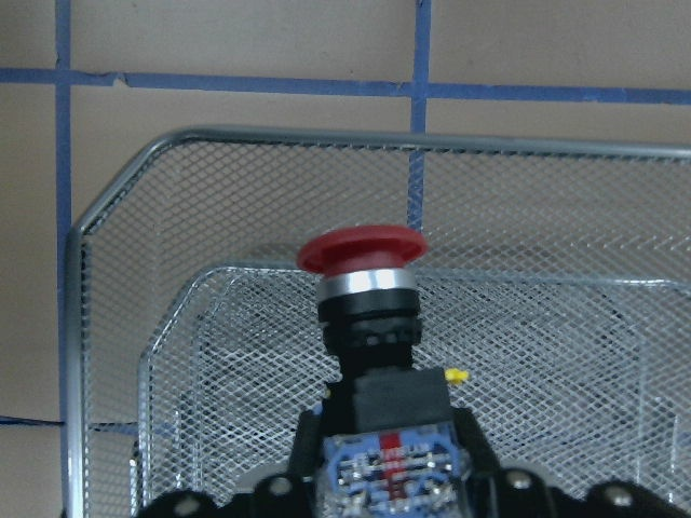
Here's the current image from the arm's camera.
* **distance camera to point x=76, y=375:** 0.170 metres
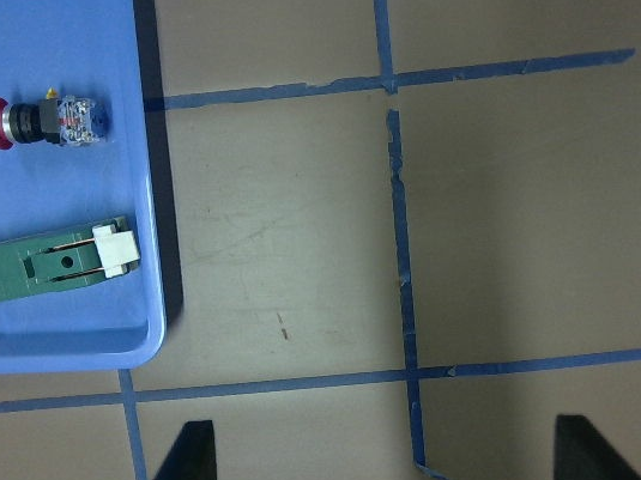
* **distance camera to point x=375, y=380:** 0.464 metres
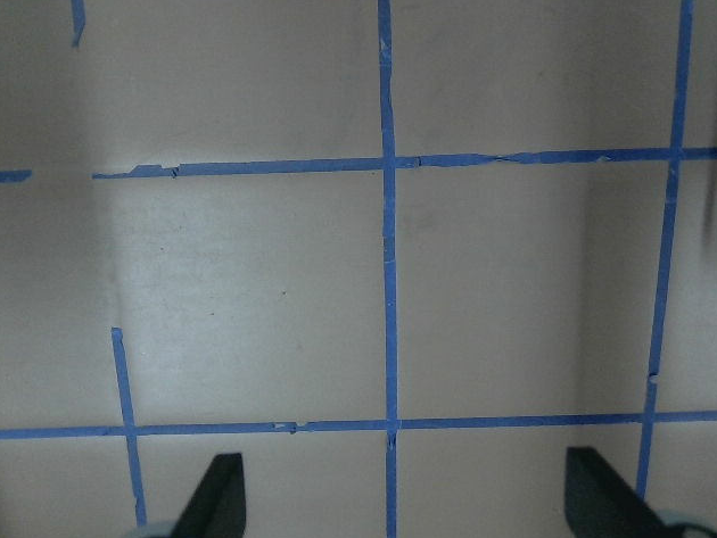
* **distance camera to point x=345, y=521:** 0.516 metres
